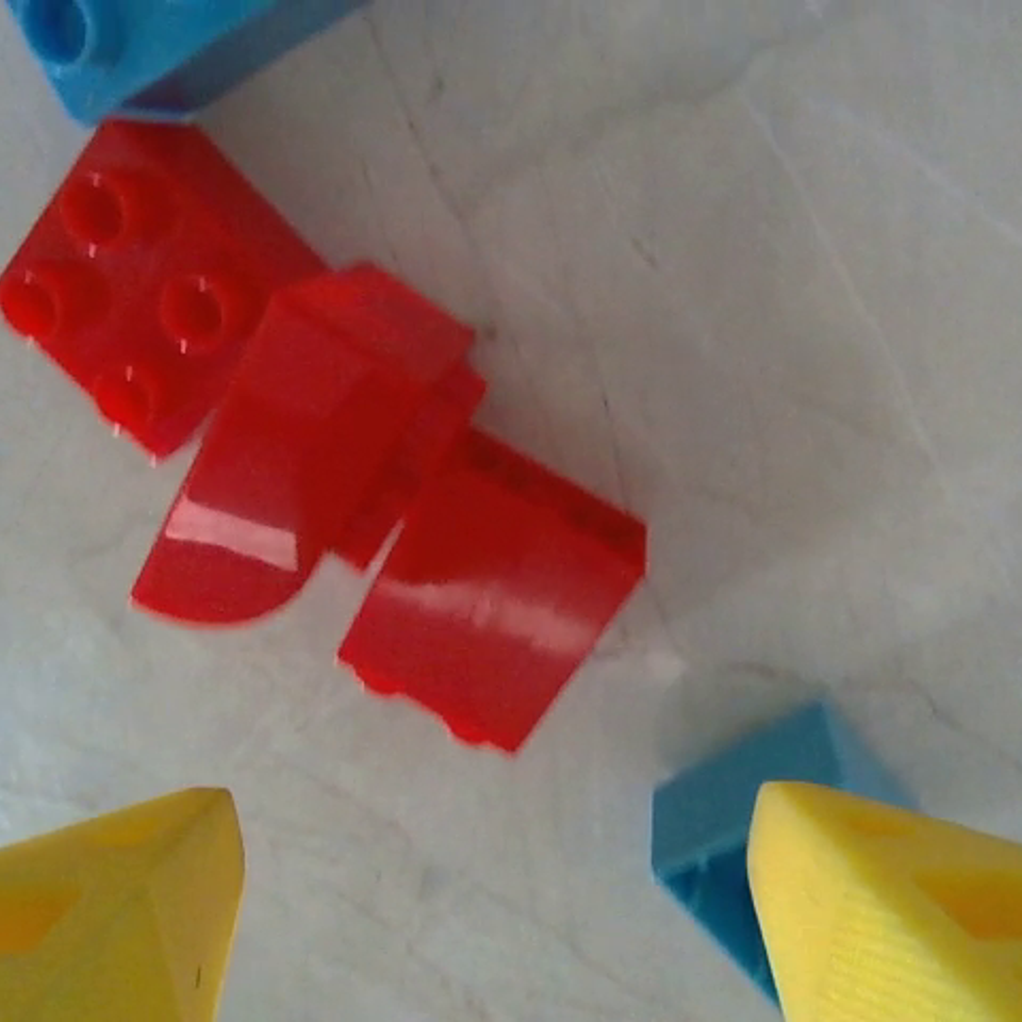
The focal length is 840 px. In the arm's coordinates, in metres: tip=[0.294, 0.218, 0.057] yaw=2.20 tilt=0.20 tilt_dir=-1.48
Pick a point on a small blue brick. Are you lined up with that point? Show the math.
Small blue brick: pixel (705, 808)
Spot straight below the gripper: (528, 683)
Gap right in the image ≈ 0.027 m
Gap up in the image ≈ -0.019 m
Image right, in the arm's axes = (cos(yaw), sin(yaw)) = (cos(2.20), sin(2.20)) = (-0.589, 0.808)
Image up, in the arm's axes = (-sin(yaw), cos(yaw)) = (-0.808, -0.589)
Move = gap right * image right + gap up * image up = 0.027 * (-0.589, 0.808) + (-0.019) * (-0.808, -0.589) = (-0.001, 0.033) m
Goal = tip + move = (0.294, 0.218) + (-0.001, 0.033) = (0.293, 0.251) m
Length of the move = sqrt((-0.001)^2 + 0.033^2) = 0.033 m
Lined up (within 0.02 m)? 0.033 >= 0.02, so no
